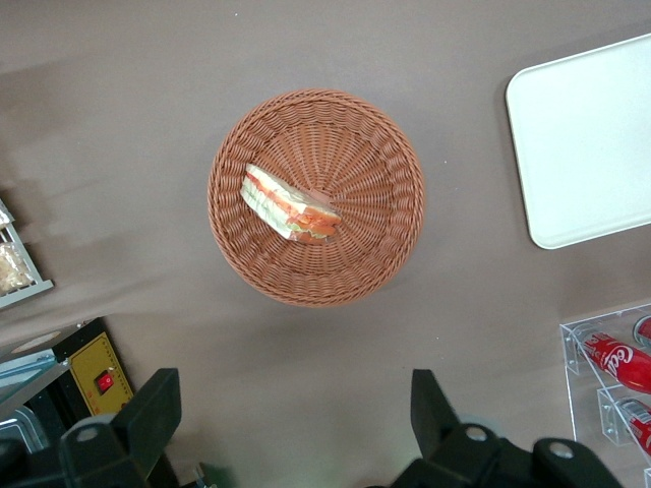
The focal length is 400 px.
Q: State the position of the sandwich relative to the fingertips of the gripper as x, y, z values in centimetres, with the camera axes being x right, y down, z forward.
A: (-3.5, -10.5, 30.8)
